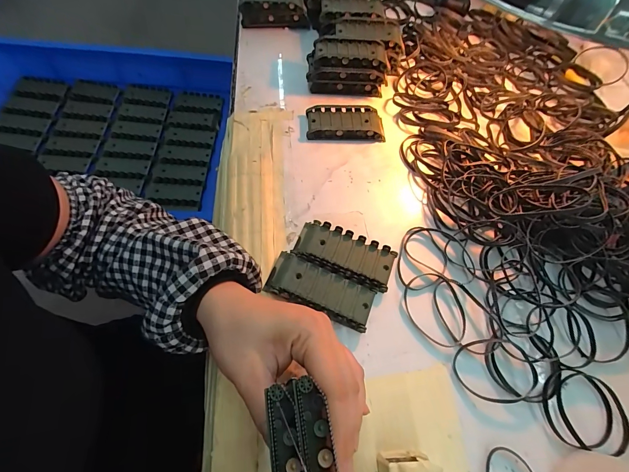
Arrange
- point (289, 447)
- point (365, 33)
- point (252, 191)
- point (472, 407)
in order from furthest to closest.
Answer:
point (365, 33) → point (252, 191) → point (472, 407) → point (289, 447)

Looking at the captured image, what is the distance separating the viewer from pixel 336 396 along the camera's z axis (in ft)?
0.564

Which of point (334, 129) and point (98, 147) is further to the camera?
point (98, 147)

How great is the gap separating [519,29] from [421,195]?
1.221ft

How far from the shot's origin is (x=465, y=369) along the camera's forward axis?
26.8cm

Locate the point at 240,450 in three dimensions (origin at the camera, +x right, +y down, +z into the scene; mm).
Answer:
(-56, 162, 232)

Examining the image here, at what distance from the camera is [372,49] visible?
1.264 ft

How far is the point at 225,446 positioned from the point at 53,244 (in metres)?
0.216

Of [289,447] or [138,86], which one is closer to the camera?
[289,447]

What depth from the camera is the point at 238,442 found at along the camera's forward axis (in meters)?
0.234

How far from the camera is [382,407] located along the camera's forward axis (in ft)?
0.827

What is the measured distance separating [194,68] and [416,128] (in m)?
0.452

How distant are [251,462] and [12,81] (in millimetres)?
782

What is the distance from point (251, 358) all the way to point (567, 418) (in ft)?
0.887

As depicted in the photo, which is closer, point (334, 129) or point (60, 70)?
point (334, 129)

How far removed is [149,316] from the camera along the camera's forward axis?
0.217 m

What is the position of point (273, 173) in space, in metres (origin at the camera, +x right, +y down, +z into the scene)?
(-0.046, -0.071, 0.350)

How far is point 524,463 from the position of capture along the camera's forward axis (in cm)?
24.0

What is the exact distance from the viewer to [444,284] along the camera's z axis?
0.303m

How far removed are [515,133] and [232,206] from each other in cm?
38.5

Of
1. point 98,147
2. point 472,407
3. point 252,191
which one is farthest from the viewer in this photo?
point 98,147

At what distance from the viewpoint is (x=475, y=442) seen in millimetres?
244

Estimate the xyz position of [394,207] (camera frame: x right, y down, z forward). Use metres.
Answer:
(0.090, -0.031, 0.343)
